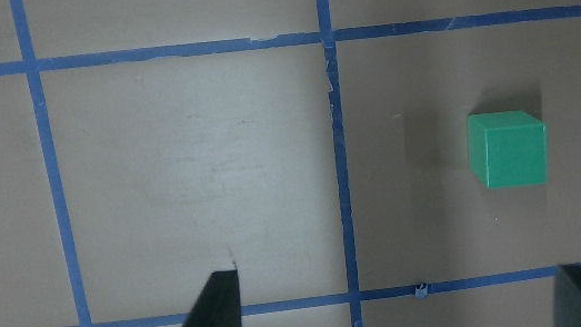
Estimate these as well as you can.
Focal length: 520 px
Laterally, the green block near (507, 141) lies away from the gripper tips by 10.5 cm to the right.
